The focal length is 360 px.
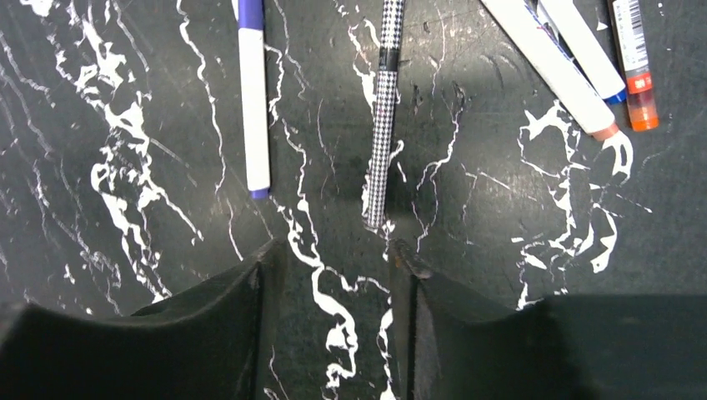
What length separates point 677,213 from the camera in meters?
0.18

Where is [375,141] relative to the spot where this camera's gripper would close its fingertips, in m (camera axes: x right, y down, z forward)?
(0.019, -0.051, 0.043)

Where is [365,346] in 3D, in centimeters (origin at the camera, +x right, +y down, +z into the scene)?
(0.8, 9.7, 24.5)

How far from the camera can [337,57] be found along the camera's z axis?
0.622 feet

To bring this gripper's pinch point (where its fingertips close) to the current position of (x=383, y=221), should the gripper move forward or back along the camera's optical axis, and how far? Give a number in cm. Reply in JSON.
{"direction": "forward", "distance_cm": 6.4}

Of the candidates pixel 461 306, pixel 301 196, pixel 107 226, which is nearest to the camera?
pixel 461 306

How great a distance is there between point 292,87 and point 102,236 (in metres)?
0.19

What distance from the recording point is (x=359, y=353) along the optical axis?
0.814 ft

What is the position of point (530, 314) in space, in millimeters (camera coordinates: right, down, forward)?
(19, 12, 40)

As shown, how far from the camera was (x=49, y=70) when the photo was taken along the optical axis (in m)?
0.23

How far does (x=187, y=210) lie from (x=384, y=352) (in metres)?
0.16

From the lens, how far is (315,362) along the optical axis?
0.852ft

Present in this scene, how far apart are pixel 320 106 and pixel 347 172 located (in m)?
0.04

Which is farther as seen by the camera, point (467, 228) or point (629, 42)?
point (467, 228)

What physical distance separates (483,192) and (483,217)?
1.5 centimetres

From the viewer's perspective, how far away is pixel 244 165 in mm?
221

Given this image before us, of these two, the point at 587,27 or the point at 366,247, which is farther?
the point at 366,247

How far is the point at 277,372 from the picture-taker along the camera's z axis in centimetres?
27.1

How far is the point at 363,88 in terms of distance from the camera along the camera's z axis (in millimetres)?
192

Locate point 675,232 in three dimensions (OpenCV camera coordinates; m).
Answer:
(0.163, 0.014, 0.181)

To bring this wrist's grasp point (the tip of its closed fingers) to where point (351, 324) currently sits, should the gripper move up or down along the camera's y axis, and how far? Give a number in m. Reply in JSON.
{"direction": "down", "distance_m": 0.063}

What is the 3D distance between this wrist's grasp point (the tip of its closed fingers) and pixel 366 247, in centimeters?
7.4

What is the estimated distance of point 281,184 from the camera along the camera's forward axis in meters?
0.22

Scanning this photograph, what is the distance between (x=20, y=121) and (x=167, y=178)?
11.5 cm

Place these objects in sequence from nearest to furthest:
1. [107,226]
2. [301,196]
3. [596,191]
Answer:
[596,191]
[301,196]
[107,226]

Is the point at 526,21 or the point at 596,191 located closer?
the point at 526,21

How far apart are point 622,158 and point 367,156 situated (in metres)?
0.13
